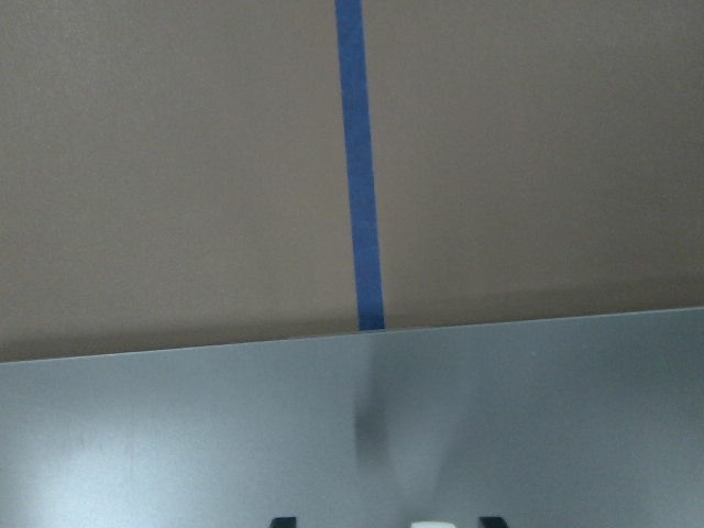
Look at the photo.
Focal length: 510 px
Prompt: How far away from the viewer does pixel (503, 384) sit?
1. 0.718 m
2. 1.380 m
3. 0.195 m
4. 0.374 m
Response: 3

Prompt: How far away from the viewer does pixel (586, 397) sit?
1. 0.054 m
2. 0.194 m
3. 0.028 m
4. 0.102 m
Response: 2

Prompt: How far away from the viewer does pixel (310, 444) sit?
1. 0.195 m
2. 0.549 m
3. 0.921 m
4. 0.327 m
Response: 1

